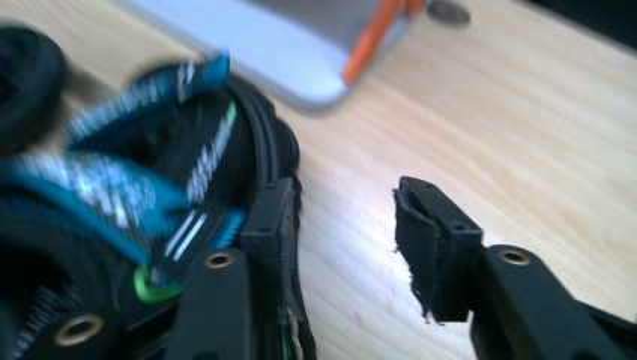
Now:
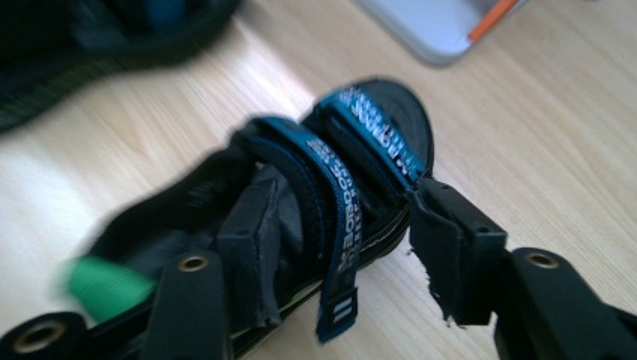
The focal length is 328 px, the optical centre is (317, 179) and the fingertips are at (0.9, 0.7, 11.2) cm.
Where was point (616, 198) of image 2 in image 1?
[535, 213]
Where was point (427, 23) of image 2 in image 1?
[293, 70]
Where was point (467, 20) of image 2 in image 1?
[336, 60]
